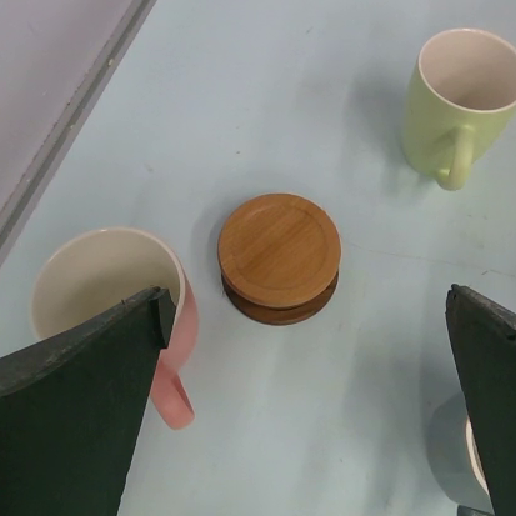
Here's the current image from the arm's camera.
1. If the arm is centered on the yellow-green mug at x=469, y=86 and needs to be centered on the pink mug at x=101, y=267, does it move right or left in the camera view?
left
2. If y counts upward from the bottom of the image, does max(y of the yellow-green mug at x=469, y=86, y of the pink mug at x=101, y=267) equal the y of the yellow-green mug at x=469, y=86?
yes
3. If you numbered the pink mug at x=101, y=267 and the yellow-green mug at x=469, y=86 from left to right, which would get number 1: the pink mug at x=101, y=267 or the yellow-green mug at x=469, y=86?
the pink mug
